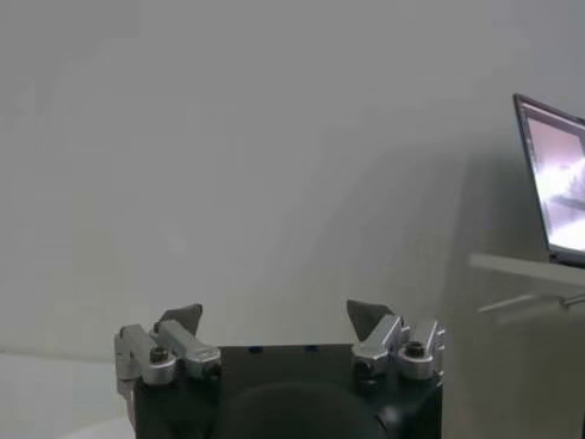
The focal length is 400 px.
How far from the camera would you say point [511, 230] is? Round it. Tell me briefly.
Point [511, 230] sits about 0.70 metres away.
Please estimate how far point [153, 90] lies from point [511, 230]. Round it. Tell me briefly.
approx 0.62 metres
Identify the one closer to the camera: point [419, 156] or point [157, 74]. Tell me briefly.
The closer one is point [157, 74].
